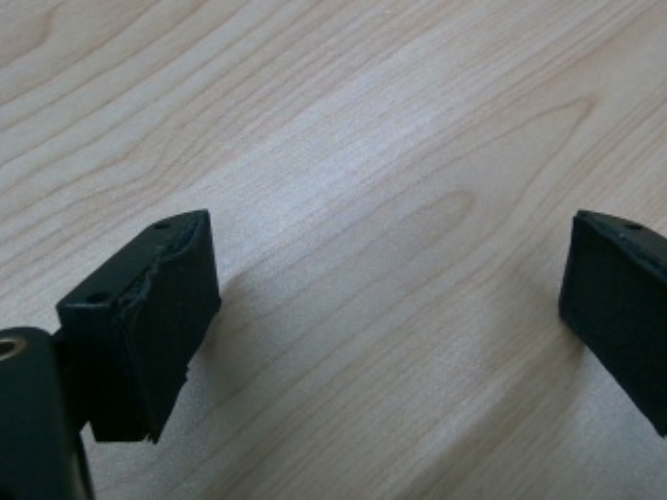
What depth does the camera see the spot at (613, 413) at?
Around 8.9 centimeters.
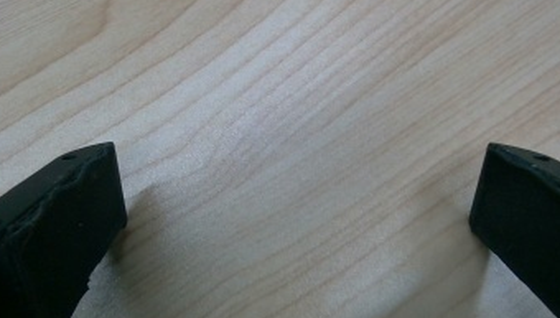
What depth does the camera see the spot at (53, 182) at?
Around 6.3 centimeters.
